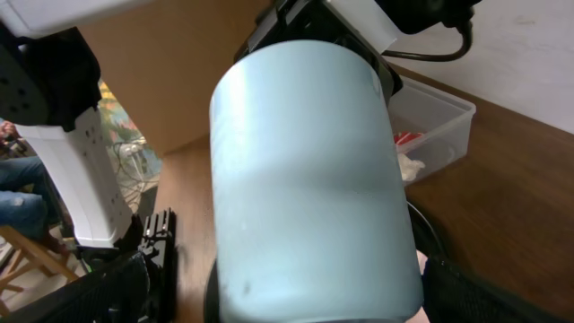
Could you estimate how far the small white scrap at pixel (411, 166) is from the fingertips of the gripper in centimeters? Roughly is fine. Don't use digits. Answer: forty-four centimetres
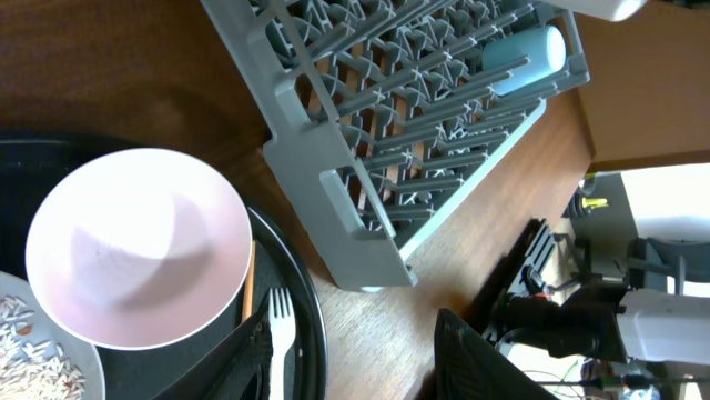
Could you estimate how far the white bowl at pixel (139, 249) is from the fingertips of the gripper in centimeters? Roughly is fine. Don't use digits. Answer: twenty-one centimetres
